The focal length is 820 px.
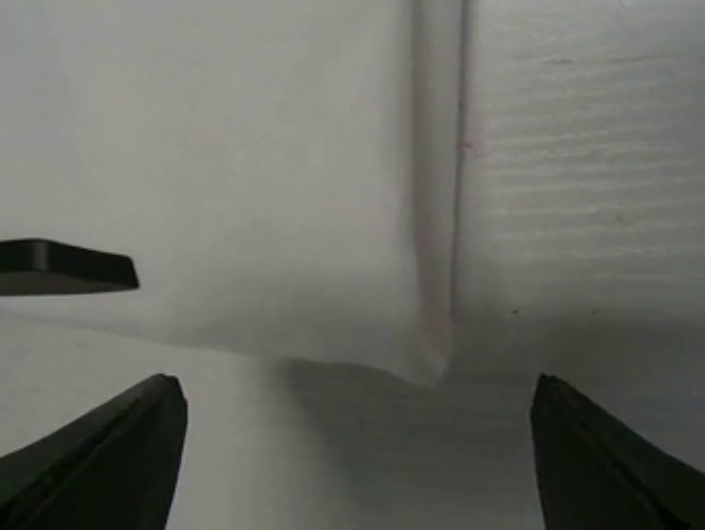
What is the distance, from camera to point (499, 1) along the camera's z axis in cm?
13.2

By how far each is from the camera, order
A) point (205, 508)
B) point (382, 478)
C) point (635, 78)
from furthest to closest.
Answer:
point (205, 508) → point (382, 478) → point (635, 78)

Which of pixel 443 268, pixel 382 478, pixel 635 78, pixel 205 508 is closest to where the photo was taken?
pixel 635 78

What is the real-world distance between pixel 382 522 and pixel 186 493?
52 millimetres

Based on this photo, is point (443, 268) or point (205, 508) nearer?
point (443, 268)

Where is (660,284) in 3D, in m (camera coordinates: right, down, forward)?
(0.052, 0.003, 0.134)

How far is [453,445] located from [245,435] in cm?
5.0

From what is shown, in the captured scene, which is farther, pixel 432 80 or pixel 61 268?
pixel 61 268

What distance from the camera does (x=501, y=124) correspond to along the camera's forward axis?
0.452 feet

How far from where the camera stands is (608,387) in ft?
0.471

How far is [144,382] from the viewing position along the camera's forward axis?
0.463 feet

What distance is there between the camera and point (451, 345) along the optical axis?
0.154 m

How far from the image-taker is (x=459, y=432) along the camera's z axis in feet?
0.524

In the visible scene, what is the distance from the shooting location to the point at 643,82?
126mm

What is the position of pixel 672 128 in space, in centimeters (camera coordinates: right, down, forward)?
(5.0, -2.1, 12.6)

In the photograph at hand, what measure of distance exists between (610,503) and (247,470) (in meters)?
0.112

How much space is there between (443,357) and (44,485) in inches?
3.18

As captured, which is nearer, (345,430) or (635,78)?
(635,78)

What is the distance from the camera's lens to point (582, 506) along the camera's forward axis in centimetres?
10.2

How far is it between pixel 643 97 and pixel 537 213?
0.085 feet

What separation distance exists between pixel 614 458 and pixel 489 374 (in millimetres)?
54

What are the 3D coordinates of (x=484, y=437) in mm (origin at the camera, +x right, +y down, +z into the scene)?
(26, 34, 157)

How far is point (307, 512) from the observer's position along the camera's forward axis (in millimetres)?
183
